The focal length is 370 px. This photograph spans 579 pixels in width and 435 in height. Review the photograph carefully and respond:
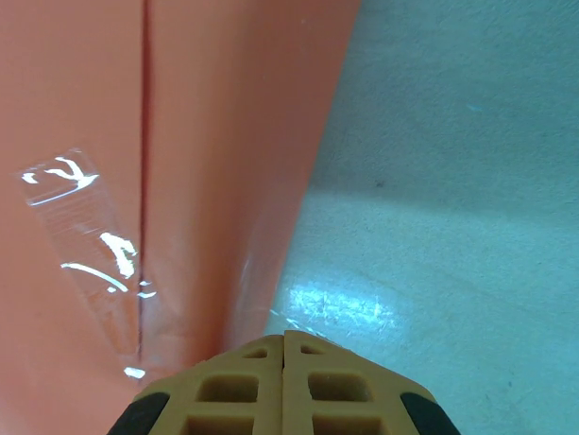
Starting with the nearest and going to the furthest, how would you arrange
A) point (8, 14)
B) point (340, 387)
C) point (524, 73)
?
point (340, 387) < point (524, 73) < point (8, 14)

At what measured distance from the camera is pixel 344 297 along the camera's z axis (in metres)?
0.148

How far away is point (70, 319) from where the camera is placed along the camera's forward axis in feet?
0.594

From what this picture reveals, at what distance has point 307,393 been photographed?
6.4 centimetres

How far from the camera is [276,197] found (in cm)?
14.3

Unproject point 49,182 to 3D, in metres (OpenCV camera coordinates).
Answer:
(-0.106, -0.015, 0.161)

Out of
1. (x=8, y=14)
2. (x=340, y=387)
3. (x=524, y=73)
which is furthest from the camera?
(x=8, y=14)

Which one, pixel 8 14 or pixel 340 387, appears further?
pixel 8 14

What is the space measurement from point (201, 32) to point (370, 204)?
0.283 feet

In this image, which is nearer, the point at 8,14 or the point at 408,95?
the point at 408,95

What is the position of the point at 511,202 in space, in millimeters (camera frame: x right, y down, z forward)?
(75, -5, 125)

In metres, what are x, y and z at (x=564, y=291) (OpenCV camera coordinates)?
(0.096, 0.026, 0.130)

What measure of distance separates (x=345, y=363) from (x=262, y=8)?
4.45 inches

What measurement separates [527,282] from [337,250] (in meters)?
0.067

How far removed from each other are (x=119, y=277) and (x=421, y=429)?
0.490 ft

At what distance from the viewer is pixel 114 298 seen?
17.2 cm

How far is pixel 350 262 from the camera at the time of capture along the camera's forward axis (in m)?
0.143

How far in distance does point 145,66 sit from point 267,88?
48mm

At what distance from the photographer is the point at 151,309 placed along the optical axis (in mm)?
169

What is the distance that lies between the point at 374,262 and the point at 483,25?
85mm

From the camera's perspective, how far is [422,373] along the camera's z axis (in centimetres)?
15.0

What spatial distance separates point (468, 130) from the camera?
0.122 meters

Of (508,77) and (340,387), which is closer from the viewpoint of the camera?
(340,387)
